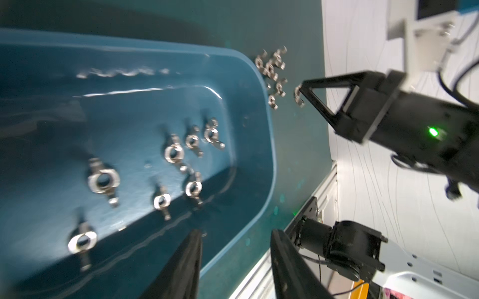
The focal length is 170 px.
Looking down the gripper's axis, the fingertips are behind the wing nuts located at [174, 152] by 94 mm.
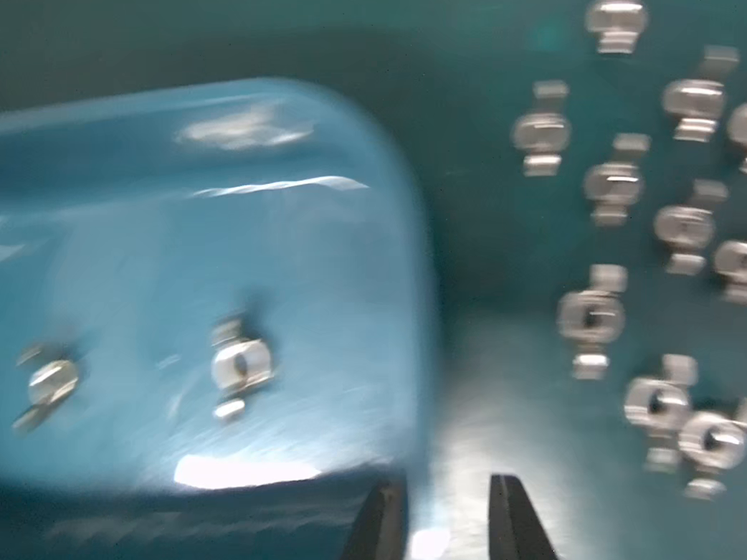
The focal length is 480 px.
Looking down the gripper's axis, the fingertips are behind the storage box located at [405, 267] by 118 mm.
